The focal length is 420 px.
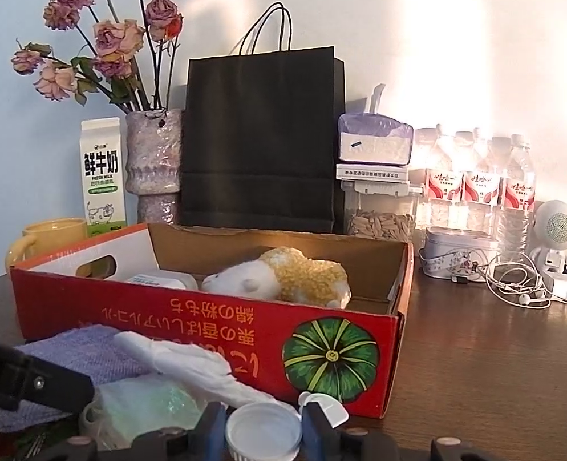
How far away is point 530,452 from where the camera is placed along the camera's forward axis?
0.204m

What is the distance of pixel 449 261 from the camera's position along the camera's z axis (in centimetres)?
56.6

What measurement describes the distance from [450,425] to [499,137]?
54.6 cm

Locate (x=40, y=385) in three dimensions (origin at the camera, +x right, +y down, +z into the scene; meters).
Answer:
(-0.094, 0.056, 0.135)

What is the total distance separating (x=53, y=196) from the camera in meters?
0.933

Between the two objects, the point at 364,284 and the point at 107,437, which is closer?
the point at 107,437

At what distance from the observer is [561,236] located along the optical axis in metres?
0.576

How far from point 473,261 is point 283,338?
41.2 cm

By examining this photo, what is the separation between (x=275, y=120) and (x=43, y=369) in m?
0.556

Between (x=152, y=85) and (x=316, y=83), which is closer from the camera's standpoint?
(x=316, y=83)

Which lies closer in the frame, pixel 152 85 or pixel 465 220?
pixel 465 220

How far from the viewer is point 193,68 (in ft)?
2.204

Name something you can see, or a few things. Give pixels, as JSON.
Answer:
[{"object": "white round lid", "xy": [264, 438]}]

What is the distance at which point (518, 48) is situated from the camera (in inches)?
23.83

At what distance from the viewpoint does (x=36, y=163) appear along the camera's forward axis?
93.9cm

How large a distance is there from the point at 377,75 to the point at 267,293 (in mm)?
481

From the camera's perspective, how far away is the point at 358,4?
26.49 inches

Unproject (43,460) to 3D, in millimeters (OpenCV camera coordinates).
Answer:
(-51, 46, 68)
